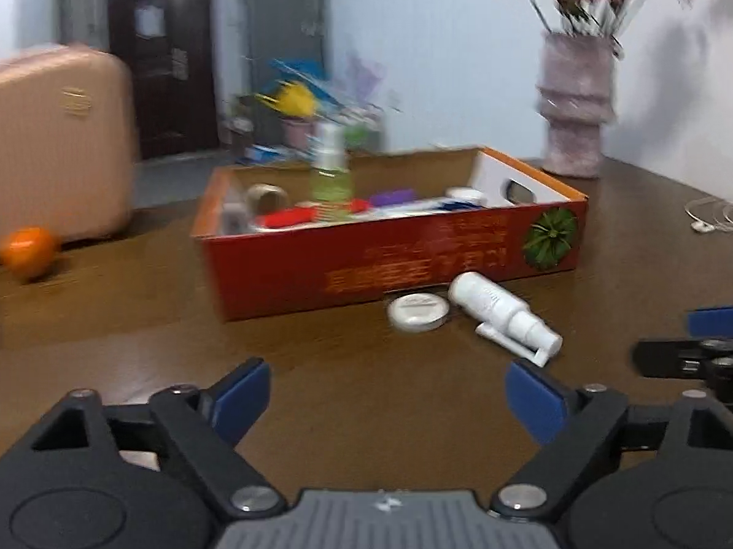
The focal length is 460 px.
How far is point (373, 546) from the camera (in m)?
0.048
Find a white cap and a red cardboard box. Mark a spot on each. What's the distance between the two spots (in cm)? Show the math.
White cap: pixel (329, 153), depth ≈ 39.7 cm
Red cardboard box: pixel (531, 226), depth ≈ 37.5 cm
Gap in the image plane ≈ 18.4 cm
Depth gap = 39.7 - 37.5 = 2.2 cm
Distance = √(gap in the image plane² + depth gap²) = √(18.4² + 2.2²) = 18.5 cm
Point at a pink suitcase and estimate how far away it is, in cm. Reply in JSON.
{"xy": [29, 142], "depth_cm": 40.3}
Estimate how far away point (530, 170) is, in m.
0.475
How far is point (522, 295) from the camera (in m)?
0.373
